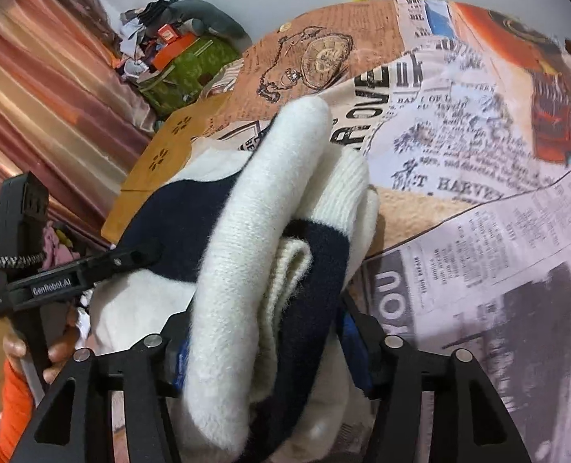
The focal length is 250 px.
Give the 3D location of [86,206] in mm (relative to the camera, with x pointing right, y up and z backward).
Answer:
(-1219, 156, -1196)

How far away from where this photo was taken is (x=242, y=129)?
412 millimetres

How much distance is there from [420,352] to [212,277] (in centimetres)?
7.7

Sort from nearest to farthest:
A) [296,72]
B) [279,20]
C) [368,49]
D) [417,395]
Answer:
[417,395]
[368,49]
[296,72]
[279,20]

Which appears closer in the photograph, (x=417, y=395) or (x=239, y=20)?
(x=417, y=395)

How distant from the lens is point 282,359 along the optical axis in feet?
0.263

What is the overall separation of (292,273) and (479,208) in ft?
0.358

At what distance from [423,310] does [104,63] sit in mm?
2043

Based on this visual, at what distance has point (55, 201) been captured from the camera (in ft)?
3.311

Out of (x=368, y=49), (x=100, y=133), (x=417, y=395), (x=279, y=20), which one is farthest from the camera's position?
(x=100, y=133)

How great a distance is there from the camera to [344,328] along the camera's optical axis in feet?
0.308

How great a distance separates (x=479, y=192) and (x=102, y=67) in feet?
6.585

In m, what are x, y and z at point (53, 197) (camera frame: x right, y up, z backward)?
(-1.366, 0.205, -1.010)

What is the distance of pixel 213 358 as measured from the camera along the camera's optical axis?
2.53 inches

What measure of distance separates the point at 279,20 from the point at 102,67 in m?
1.221

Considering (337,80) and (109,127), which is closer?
(337,80)

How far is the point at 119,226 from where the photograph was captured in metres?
0.551

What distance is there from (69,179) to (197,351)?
1639mm

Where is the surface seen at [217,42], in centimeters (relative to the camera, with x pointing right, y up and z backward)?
(-39.4, 115.6, -117.7)

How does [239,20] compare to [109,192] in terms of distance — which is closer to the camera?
[239,20]

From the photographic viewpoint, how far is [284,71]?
434 millimetres

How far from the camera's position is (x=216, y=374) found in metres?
0.062

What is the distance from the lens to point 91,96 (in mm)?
1074
